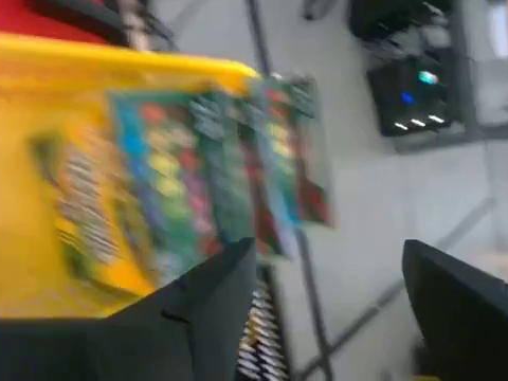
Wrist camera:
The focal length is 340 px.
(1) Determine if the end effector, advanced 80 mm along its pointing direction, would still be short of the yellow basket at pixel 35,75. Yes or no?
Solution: No
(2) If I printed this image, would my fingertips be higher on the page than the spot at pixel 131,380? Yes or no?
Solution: Yes.
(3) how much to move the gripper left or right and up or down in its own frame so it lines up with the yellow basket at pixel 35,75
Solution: To center the yellow basket at pixel 35,75 on the tool axis, the gripper moves 12.4 cm to the left and 5.1 cm up.
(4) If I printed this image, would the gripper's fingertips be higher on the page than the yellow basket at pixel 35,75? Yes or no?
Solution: No.
